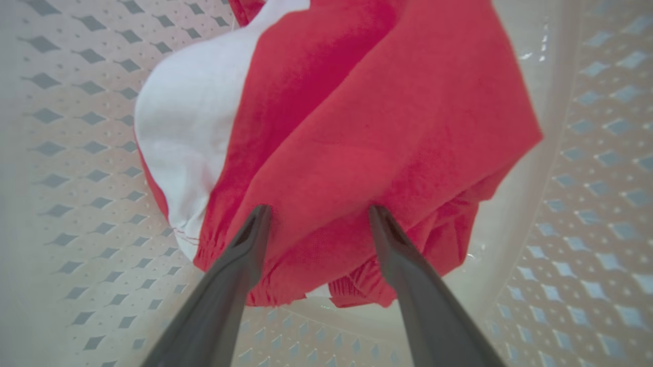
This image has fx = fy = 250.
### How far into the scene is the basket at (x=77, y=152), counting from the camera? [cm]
10.4 centimetres

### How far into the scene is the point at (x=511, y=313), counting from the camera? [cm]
12.4 centimetres

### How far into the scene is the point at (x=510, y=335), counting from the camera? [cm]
12.1 centimetres

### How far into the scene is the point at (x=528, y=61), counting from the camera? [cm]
12.8 centimetres

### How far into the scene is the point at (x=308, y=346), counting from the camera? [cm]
16.2 centimetres

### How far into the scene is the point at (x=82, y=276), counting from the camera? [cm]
11.1 centimetres

